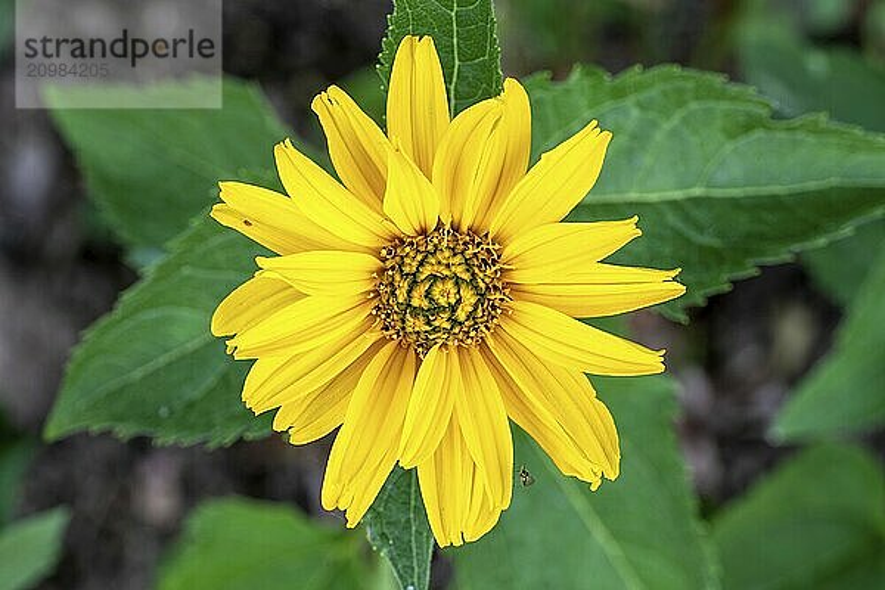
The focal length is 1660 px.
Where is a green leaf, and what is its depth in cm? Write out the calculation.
Position in the image: (167, 155)
Edge pixels: (84, 176), (282, 126)
Span in the image = √((282 - 84)² + (176 - 126)²) = 204 px
Physical span ≈ 3.7 cm
Distance = focal length × physical span / span in the image = 1660 × 3.7 / 204 = 30.1 cm
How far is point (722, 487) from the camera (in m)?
0.404
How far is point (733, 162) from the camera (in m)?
0.248
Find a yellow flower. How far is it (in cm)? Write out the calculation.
Position in the image: (434, 298)
Edge pixels: (403, 42), (505, 506)
Span in the image = √((505 - 403)² + (506 - 42)²) = 475 px
Physical span ≈ 6.2 cm
Distance = focal length × physical span / span in the image = 1660 × 6.2 / 475 = 21.7 cm
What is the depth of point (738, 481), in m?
0.403
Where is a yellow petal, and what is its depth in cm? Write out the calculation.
Position in the image: (369, 432)
Edge pixels: (348, 525), (398, 344)
Span in the image = √((398 - 348)² + (525 - 344)²) = 188 px
Physical span ≈ 2.4 cm
Distance = focal length × physical span / span in the image = 1660 × 2.4 / 188 = 21.2 cm
